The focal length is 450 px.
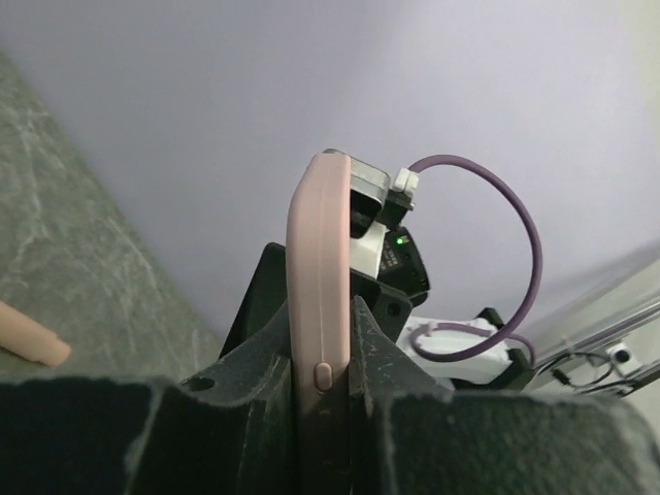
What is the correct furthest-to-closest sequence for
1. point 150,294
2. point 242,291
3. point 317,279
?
point 242,291 → point 150,294 → point 317,279

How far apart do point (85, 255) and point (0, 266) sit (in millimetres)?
128

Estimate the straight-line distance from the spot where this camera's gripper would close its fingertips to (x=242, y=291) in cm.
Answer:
68.3

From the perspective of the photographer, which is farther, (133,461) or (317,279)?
(317,279)

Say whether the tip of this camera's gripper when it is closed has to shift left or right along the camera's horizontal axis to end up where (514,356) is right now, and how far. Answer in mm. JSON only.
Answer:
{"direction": "right", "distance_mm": 202}

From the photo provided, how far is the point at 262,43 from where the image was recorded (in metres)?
0.69

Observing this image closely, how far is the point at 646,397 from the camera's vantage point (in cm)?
99.4

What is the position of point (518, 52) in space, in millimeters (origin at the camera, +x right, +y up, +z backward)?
(309, 320, -714)

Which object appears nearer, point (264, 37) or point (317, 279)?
point (317, 279)

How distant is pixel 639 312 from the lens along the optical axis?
2.563 feet

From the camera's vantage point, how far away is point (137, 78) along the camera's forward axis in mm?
707

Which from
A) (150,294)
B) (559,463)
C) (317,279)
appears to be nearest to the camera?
(559,463)

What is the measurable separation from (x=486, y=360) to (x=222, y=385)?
0.45m

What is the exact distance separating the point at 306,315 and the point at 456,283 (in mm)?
789

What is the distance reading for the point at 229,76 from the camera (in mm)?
706

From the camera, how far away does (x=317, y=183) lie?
9.2cm

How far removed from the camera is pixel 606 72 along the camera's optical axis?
2.421 ft

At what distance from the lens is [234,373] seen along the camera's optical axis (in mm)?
82

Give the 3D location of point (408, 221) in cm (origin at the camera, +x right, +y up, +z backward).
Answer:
(14.2, 4.7, -79.0)

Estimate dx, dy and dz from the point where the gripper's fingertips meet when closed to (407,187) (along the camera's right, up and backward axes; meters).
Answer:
(0.045, 0.053, -0.106)

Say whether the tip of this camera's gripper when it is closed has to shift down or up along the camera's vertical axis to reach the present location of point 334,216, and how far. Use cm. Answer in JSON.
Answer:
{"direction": "up", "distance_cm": 2.4}

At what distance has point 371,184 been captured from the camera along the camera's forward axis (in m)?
0.24

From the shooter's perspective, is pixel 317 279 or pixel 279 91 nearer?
pixel 317 279

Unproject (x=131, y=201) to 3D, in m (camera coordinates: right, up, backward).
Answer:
(-0.327, 0.076, -0.749)

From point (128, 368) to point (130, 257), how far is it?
0.19m

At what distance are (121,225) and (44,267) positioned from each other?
19.3 cm

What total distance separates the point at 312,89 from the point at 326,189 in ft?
2.19
